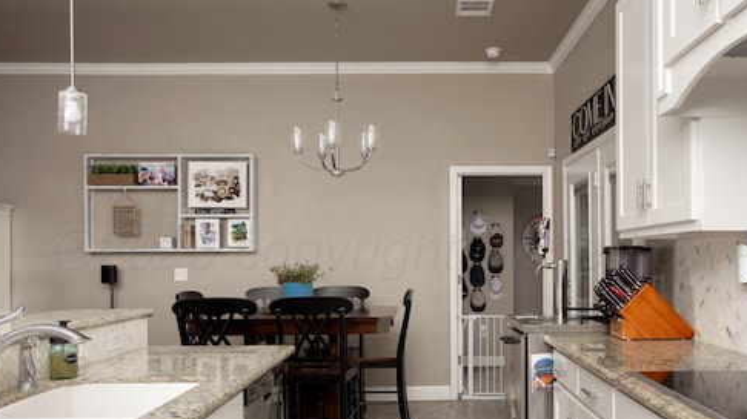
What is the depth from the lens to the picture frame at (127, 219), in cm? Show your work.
Opposite edges: (126, 204), (126, 238)
True span parallel to the image plane ≈ 29.1 cm
Apparent span = 238 − 204 = 34 px
Focal length ≈ 610 px
Distance = focal length × true span / apparent span = 610 × 29.1 / 34 = 522.1 cm
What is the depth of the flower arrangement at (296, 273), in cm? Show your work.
Opposite edges: (270, 271), (321, 270)
True span parallel to the image plane ≈ 36.5 cm
Apparent span = √((321 − 270)² + (271 − 270)²) = 51 px
Distance = focal length × true span / apparent span = 610 × 36.5 / 51 = 436.6 cm
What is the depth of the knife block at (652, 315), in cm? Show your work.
Opposite edges: (610, 329), (693, 329)
True span parallel to the image plane ≈ 33.9 cm
Apparent span = 693 − 610 = 83 px
Distance = focal length × true span / apparent span = 610 × 33.9 / 83 = 249.1 cm
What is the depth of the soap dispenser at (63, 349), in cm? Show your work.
Opposite edges: (62, 319), (63, 380)
True span parallel to the image plane ≈ 17.8 cm
Apparent span = √((63 − 62)² + (380 − 319)²) = 61 px
Distance = focal length × true span / apparent span = 610 × 17.8 / 61 = 178.0 cm
